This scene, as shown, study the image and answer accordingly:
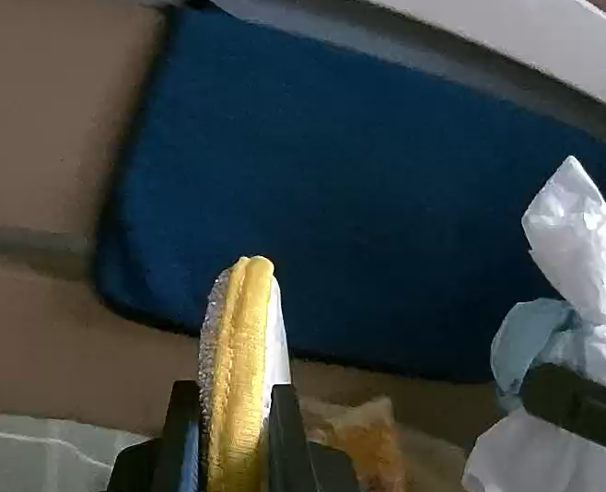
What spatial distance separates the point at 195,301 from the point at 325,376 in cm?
12.5

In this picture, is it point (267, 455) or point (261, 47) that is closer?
point (267, 455)

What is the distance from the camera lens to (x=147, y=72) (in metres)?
0.258

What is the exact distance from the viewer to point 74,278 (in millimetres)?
305

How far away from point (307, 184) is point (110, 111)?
0.112 m

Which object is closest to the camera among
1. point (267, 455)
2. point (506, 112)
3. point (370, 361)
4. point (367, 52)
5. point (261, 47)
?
point (267, 455)

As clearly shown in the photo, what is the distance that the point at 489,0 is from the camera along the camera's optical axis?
0.880ft

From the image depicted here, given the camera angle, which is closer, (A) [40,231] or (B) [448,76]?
(A) [40,231]

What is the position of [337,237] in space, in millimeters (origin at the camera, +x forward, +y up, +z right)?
(335, 5, 20)

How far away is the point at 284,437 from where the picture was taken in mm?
98

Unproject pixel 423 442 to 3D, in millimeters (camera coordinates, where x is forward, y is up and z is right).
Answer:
(374, -136, 86)

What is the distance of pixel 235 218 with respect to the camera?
0.306 metres

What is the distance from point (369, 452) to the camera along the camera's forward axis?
344mm

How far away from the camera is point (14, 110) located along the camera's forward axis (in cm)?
24.6

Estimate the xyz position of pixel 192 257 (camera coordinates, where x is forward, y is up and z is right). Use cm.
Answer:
(30.9, -0.6, -6.0)

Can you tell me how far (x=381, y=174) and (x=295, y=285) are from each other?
0.084m

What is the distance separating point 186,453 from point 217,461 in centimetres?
1.1

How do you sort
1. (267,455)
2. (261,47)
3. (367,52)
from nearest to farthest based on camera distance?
(267,455) < (261,47) < (367,52)

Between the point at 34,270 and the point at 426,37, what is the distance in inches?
10.28

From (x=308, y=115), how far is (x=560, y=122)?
0.605 feet

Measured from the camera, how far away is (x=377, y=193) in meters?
0.328

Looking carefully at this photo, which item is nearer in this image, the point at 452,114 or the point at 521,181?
the point at 452,114

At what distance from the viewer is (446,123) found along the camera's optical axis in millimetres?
321
